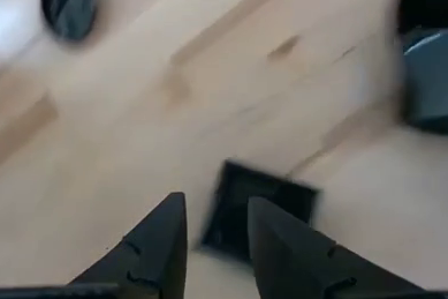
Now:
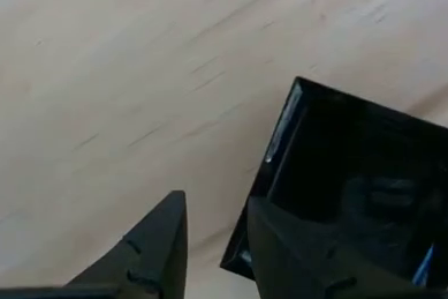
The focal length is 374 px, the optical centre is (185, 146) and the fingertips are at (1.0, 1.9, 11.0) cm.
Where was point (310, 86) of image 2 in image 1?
[229, 164]
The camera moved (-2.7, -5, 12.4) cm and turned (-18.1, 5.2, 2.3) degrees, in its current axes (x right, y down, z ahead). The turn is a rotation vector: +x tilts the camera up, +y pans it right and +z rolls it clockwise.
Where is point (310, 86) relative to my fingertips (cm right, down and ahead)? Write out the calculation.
Same point in image 1: (229, 164)
Lens distortion: small
With the camera's turn undone = (229, 164) rotated by (18.1, -5.2, -2.3) degrees = (194, 42)
Disparity in x = 194 − 310 = -116 px
Pixels from centre = 194 − 185 = 9 px
Depth = (focal length × move right − pixels from centre × move ahead) / disparity = (374 × (-2.7) − 9 × 12.4) / (-116) = (-1009.8 − 111.6) / (-116) = -1121.4 / (-116) = 9.7 cm
Right of the camera = (x − centre x) × depth / focal length = (310 − 185) × 9.7 / 374 = 3.2 cm
Down from the camera = (y − centre y) × depth / focal length = (86 − 146) × 9.7 / 374 = -1.6 cm
From the fingertips = (right, down, depth) − fingertips = (3.2, -1.6, 9.7) − (1.0, 1.9, 11.0) = (2.2, -3.5, -1.3) cm
Would the fingertips close on that exact spot? no
